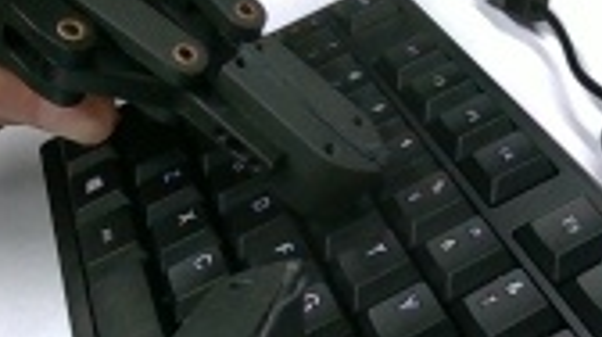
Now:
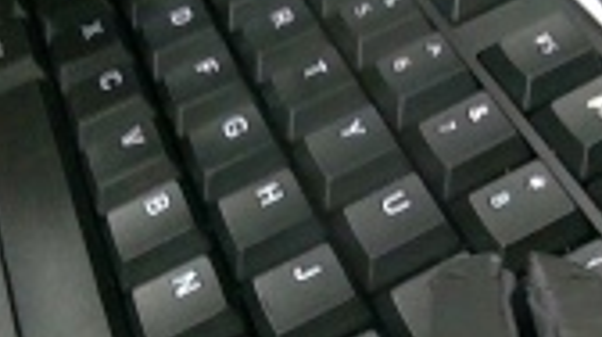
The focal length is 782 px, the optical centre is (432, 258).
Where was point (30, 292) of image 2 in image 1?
out of view
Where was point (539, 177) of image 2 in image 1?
out of view
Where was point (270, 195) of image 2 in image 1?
out of view
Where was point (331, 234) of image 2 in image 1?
out of view
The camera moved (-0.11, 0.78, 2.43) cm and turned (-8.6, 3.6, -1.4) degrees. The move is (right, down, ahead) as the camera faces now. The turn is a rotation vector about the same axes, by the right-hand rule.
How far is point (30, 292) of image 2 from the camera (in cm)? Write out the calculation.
In image 1: out of view, so can't triangulate
Estimated depth ≈ 13.9 cm
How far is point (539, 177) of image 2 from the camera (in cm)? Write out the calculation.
In image 1: out of view, so can't triangulate
Estimated depth ≈ 13.1 cm
